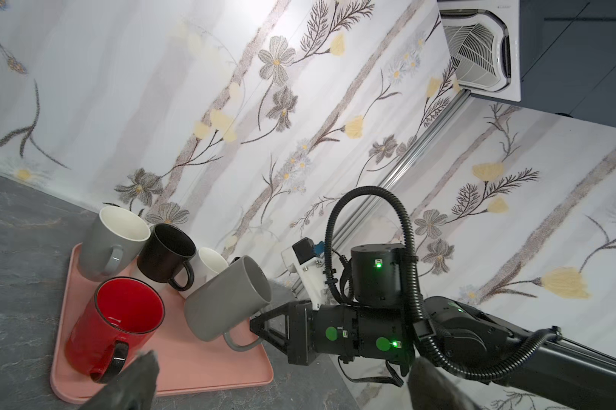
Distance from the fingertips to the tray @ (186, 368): 395 mm.
